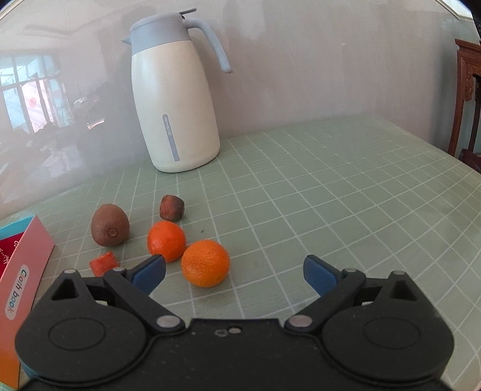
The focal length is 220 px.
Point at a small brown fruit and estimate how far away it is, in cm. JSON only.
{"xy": [173, 207], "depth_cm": 24.0}
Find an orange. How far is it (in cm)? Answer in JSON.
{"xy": [204, 263], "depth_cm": 16.0}
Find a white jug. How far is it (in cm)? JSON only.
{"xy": [173, 98], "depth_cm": 28.8}
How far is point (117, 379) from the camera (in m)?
0.033
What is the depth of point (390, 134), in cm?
38.2
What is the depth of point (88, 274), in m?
0.200
